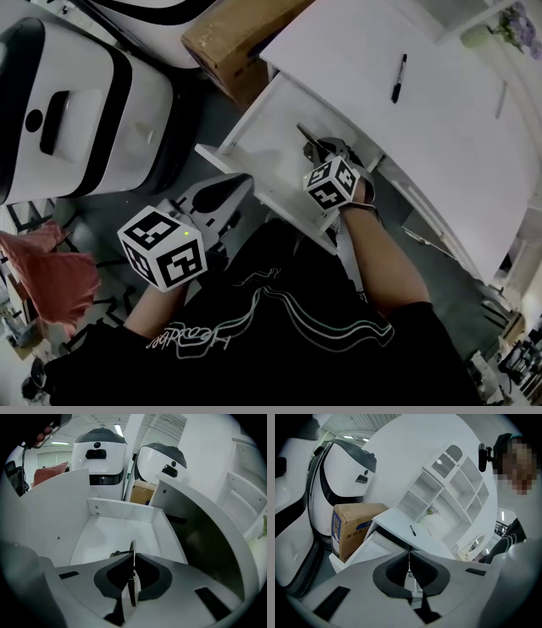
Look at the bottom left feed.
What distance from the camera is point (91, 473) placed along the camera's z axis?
0.400m

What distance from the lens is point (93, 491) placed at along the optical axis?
520mm

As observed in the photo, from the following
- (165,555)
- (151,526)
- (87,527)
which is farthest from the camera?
(151,526)

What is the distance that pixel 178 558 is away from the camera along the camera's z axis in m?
0.127

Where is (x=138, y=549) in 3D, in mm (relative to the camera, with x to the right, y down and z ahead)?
(15, 92, 202)

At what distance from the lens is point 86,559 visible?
0.458ft

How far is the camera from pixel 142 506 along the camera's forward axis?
0.239 m

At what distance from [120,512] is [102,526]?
0.090 metres

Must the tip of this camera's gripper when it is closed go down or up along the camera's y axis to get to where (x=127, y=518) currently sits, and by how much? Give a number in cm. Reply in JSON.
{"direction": "up", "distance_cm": 7.1}

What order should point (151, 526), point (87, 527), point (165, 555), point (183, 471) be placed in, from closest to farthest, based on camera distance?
point (165, 555) < point (87, 527) < point (151, 526) < point (183, 471)

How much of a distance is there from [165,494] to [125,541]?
234 mm

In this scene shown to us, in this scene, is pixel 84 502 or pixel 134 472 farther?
pixel 134 472

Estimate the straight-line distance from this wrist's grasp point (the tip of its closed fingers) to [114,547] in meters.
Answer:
0.102

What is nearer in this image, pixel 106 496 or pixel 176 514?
pixel 176 514

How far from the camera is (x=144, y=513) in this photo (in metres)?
0.264

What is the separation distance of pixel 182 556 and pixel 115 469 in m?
0.721

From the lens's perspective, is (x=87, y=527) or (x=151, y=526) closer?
(x=87, y=527)

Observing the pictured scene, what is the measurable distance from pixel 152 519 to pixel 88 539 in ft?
0.896

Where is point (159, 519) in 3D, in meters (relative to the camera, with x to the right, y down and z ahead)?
(0.103, -0.010, 0.244)

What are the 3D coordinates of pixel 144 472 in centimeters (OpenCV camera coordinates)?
(9.3, -45.1, 47.9)

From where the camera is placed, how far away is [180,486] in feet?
0.284

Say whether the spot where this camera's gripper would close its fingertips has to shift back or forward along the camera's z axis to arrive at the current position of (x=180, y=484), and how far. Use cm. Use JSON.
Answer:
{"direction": "back", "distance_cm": 2.1}

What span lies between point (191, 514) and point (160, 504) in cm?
24.7

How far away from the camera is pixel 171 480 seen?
0.108 metres

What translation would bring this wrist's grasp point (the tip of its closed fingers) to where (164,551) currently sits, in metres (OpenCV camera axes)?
(0.108, 0.042, 0.081)

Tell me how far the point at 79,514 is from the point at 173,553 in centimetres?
30.7

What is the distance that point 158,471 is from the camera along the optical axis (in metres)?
0.447
